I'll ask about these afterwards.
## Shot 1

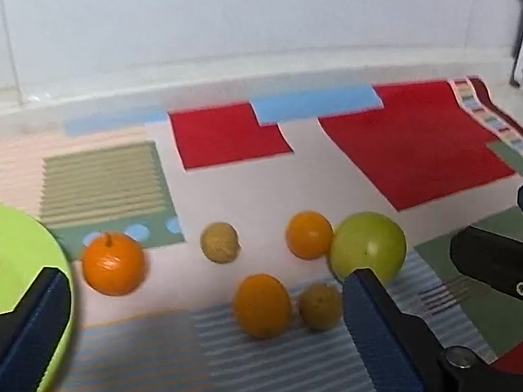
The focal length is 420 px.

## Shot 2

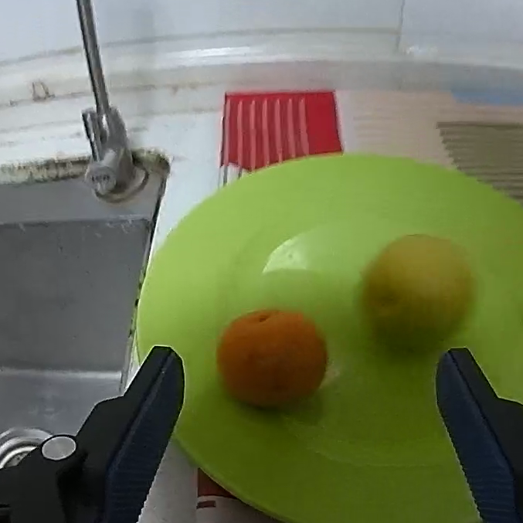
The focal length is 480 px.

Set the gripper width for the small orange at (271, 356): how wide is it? 42 millimetres
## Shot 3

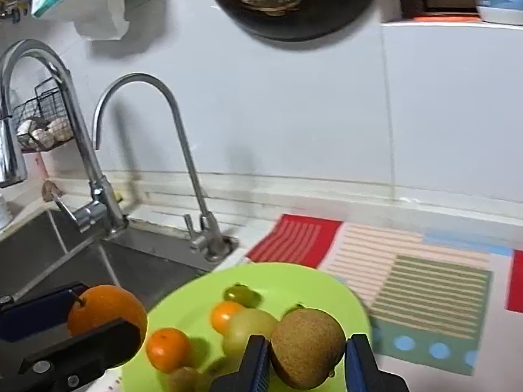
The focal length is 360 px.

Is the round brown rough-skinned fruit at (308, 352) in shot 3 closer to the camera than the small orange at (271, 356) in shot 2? yes
